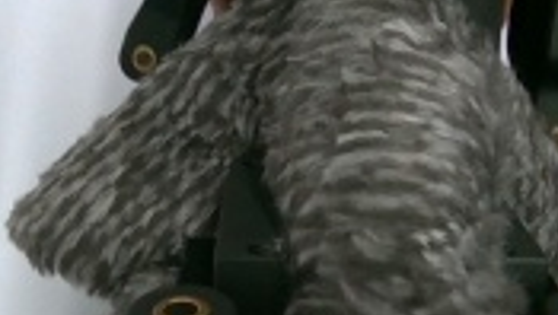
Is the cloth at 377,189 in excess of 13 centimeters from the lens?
No.
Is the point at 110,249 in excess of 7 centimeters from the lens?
Yes.
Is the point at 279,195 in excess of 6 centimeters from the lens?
Yes.
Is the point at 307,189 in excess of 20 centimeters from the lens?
No.
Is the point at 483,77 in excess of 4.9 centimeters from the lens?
Yes.
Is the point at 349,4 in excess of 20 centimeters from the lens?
No.
